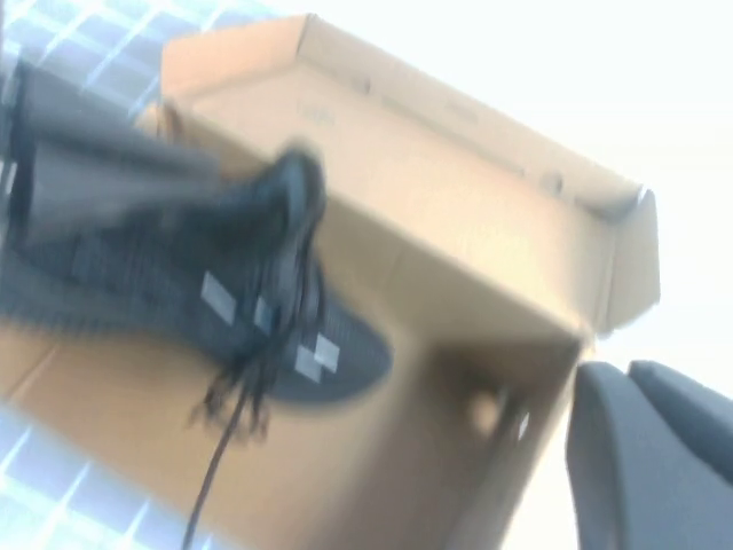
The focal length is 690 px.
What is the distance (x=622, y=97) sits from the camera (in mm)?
594

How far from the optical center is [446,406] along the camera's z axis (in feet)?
1.618

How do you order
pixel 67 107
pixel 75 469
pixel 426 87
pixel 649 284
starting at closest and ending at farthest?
1. pixel 67 107
2. pixel 649 284
3. pixel 75 469
4. pixel 426 87

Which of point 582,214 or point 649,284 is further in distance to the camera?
point 582,214

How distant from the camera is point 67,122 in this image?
0.224 metres

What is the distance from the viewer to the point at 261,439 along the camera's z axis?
464 mm

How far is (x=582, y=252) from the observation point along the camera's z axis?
47.2cm

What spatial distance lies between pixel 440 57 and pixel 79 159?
1.363ft

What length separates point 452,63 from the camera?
1.953ft

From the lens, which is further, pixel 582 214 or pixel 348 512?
pixel 582 214

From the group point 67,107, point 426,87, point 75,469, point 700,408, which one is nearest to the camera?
point 700,408

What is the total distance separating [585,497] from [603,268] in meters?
0.384

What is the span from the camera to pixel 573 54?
0.582 m

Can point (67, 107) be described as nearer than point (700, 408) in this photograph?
No

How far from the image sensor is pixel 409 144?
1.641ft

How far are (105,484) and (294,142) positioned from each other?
0.854 ft

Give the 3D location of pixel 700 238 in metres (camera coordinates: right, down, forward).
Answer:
(0.305, -0.040, 0.618)

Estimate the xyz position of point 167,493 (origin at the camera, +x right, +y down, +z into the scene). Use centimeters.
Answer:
(-12.6, 14.0, 46.2)

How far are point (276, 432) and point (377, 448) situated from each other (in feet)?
0.230

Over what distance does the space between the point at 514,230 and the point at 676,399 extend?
38.0 centimetres

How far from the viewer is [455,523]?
1.500ft

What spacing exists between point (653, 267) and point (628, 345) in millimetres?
146

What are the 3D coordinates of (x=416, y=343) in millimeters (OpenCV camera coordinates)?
(43, 44, 501)
